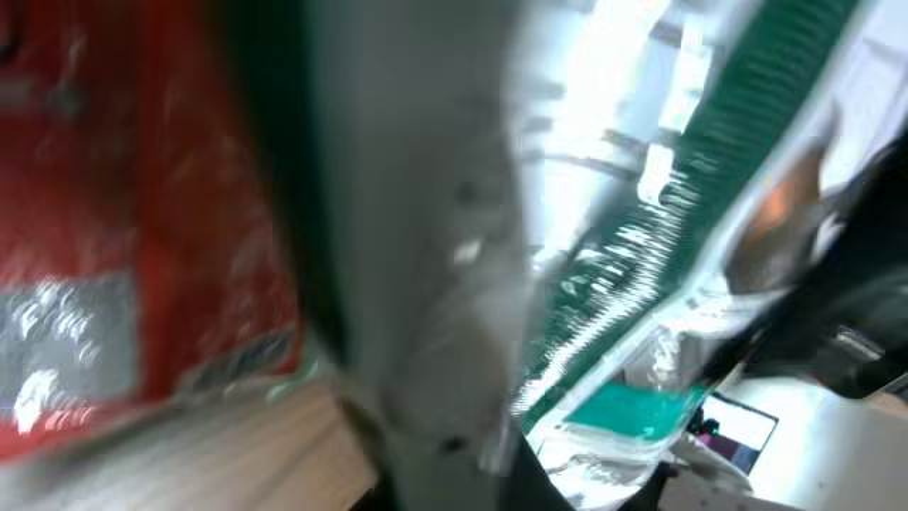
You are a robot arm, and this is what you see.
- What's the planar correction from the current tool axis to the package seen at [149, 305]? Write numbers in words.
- Seventy-three millimetres left, thirteen millimetres up.
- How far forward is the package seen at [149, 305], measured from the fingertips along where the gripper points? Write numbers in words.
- Twenty-two millimetres.
